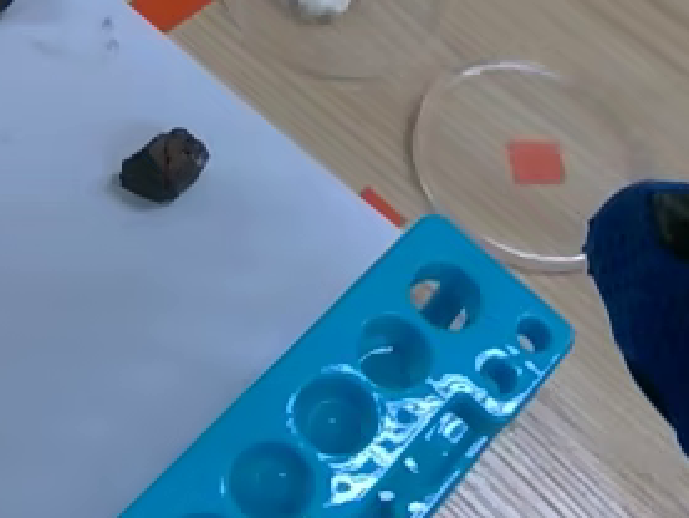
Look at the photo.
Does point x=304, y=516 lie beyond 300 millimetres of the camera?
Nope.
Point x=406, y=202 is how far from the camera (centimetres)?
35.4
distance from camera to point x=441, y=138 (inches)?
14.6
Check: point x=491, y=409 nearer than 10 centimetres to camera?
Nope.
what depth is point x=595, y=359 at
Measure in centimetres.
34.1
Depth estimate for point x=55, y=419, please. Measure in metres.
0.289
